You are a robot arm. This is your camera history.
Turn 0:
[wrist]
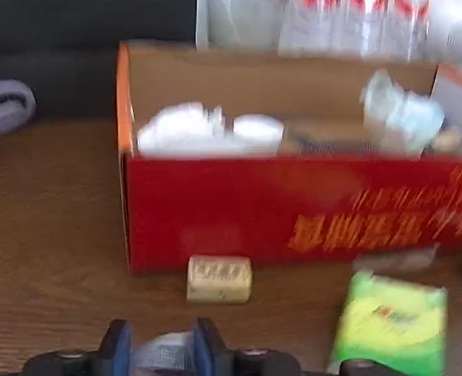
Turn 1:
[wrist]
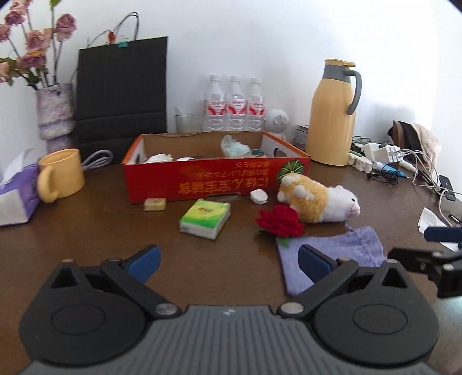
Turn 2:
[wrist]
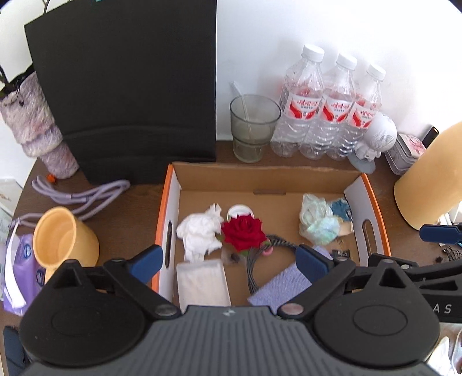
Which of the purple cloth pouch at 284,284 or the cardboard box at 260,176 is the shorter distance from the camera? The purple cloth pouch.
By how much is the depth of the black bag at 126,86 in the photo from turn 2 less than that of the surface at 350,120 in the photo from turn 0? 10.8 inches.
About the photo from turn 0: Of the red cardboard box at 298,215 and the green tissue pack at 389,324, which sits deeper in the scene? The red cardboard box.
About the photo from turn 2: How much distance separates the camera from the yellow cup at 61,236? 11.3 inches.
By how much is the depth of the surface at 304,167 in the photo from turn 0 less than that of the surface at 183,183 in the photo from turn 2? 4.4 inches.
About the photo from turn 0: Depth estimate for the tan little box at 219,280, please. 9.7 inches.
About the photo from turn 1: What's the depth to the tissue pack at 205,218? 11.0 inches.
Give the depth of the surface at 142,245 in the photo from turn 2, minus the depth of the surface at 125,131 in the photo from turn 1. -7.1 inches.
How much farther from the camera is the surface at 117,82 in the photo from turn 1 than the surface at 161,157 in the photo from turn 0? 8.5 inches.
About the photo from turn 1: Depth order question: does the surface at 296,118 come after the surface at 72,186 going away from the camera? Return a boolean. True
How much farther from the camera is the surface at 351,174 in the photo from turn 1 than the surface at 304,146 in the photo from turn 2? 4.4 inches.
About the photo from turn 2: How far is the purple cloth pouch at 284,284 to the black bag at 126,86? 12.6 inches.
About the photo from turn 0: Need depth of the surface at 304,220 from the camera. 10.3 inches.
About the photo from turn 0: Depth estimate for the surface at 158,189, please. 9.2 inches.
